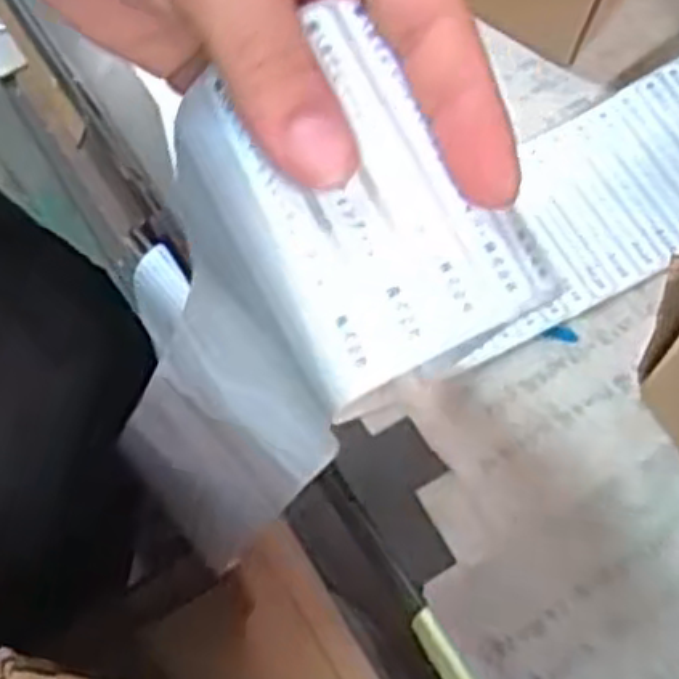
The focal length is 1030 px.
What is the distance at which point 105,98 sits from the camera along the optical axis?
507mm

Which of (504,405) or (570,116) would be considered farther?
(570,116)

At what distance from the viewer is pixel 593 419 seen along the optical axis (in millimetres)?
456

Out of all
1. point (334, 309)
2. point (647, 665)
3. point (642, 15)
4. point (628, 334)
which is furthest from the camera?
point (642, 15)

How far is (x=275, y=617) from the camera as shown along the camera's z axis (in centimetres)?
59.0

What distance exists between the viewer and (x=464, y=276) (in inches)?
8.99

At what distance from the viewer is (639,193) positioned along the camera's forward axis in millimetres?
490

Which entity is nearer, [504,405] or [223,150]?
[223,150]

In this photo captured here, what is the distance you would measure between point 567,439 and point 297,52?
28.3 cm

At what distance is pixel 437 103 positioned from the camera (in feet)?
0.762

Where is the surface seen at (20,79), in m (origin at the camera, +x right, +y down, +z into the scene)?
(-0.314, -0.254, 0.973)

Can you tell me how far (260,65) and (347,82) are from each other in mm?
31

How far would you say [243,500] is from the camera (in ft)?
1.528

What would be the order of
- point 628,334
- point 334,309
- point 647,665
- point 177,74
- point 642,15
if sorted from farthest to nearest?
point 642,15 → point 628,334 → point 647,665 → point 177,74 → point 334,309

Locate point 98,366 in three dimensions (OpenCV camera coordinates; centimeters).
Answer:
(-13.1, 1.5, 56.0)

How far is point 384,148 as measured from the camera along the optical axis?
0.230 metres

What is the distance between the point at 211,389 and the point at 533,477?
0.139 m

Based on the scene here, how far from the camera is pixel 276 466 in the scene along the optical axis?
0.413 meters

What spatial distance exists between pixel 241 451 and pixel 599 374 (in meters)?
0.158

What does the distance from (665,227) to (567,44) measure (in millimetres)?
101

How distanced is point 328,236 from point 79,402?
33.2 cm

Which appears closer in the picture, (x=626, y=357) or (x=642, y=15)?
(x=626, y=357)

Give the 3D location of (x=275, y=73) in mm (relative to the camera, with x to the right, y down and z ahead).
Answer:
(-13, -55, 207)
